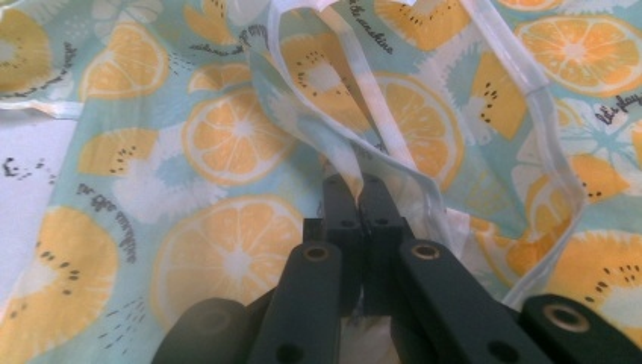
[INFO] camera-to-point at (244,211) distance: 4.2in
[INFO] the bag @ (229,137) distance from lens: 4.9in
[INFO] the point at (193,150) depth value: 4.7in
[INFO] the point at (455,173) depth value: 4.3in
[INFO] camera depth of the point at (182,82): 5.8in
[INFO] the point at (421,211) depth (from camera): 3.9in
